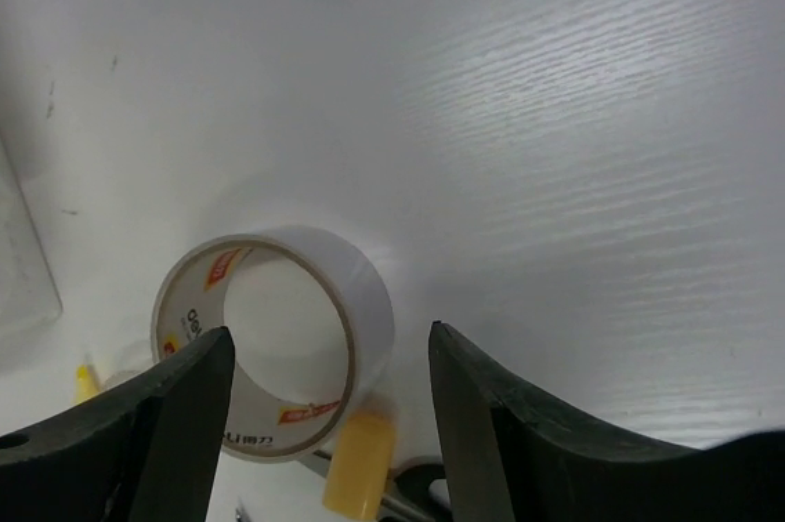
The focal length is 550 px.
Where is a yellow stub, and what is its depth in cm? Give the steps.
Location: (364, 452)
Endpoints: (347, 517), (373, 414)
Span in the image = sqrt((373 - 347)**2 + (517 - 414)**2) = 106 px
True span ~ 4.3 cm
Depth = focal length * true span / span in the image = 550 * 4.3 / 106 = 22.3 cm
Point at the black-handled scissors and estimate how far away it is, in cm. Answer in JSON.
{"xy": [412, 517], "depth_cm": 23.2}
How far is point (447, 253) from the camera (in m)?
0.215
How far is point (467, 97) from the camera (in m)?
0.205
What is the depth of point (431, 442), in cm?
22.8
